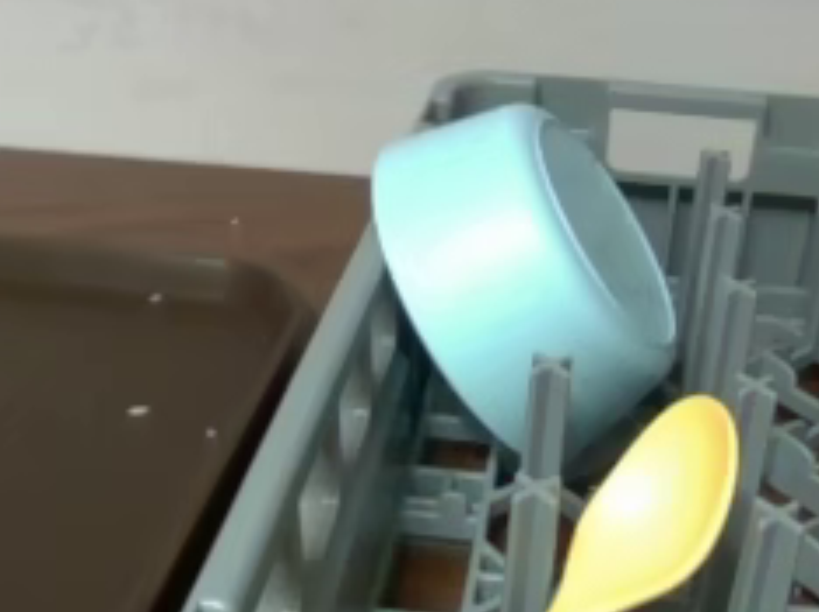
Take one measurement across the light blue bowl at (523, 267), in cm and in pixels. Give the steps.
Physical span ≈ 10.4 cm
Edge pixels: (441, 126), (611, 423)
Span in pixels = √((611 − 441)² + (423 − 126)²) = 342 px
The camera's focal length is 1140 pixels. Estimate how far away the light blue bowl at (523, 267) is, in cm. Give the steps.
Distance from the camera = focal length × physical span ÷ span in pixels = 1140 × 10.4 ÷ 342 = 34.7 cm
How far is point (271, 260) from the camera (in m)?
0.531
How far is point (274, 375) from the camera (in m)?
0.435
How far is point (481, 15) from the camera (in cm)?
57.5
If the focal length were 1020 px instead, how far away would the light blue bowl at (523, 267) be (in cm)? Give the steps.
Distance from the camera = focal length × physical span ÷ span in pixels = 1020 × 10.4 ÷ 342 = 31.0 cm
